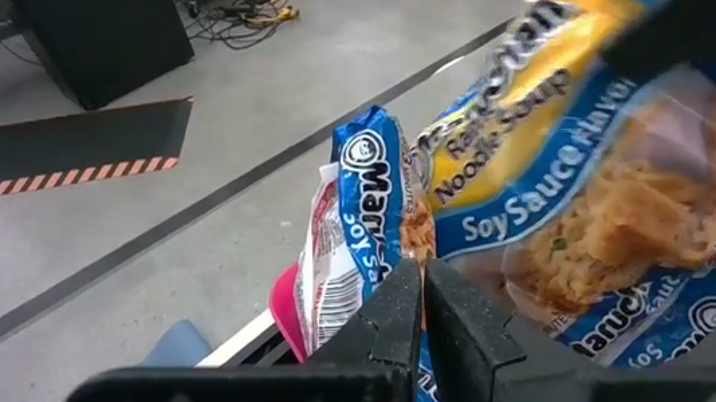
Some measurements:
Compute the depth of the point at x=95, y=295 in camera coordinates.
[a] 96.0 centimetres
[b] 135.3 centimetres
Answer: b
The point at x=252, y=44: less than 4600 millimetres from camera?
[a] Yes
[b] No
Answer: a
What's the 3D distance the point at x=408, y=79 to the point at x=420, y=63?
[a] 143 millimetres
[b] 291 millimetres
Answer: a
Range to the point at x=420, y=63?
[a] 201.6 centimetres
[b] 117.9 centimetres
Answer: a
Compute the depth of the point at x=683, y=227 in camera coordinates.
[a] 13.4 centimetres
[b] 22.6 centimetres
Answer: a
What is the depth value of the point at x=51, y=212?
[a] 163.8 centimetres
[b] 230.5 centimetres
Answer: a
